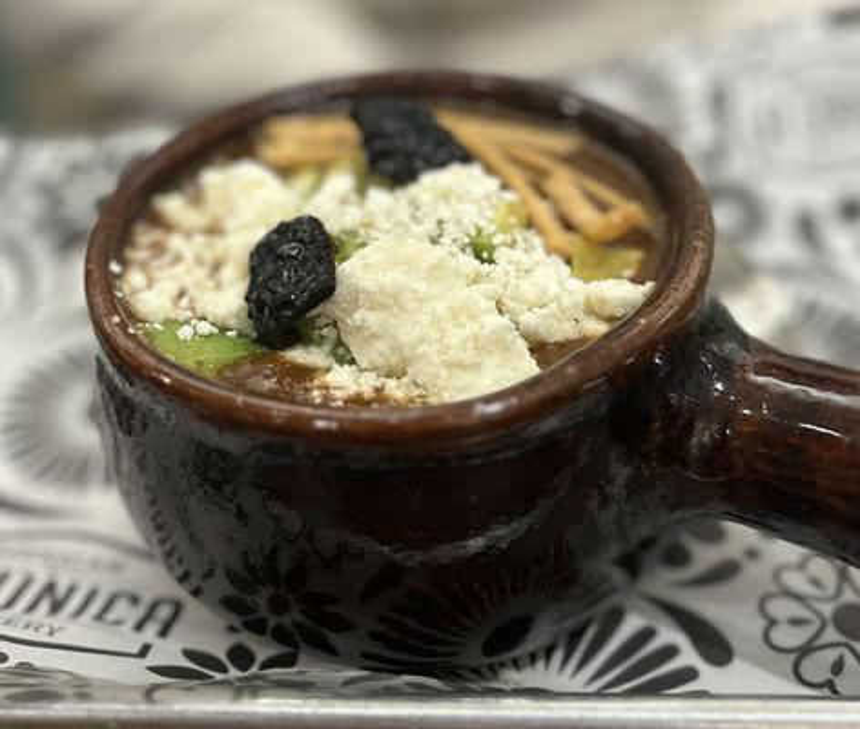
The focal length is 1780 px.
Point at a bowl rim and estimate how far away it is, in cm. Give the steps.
Location: (429, 416)
Endpoints: (90, 301), (707, 252)
Apparent size = √((707 − 90)² + (301 − 252)²) = 619 px
Real size ≈ 11.6 cm
Distance = focal length × real size ÷ apparent size = 1780 × 11.6 ÷ 619 = 33.4 cm
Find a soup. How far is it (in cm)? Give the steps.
Location: (390, 257)
Endpoints: (117, 285), (658, 230)
Apparent size = √((658 − 117)² + (285 − 230)²) = 544 px
Real size ≈ 10.8 cm
Distance = focal length × real size ÷ apparent size = 1780 × 10.8 ÷ 544 = 35.3 cm
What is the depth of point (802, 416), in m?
0.331
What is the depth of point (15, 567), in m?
0.383
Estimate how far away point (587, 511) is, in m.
0.333
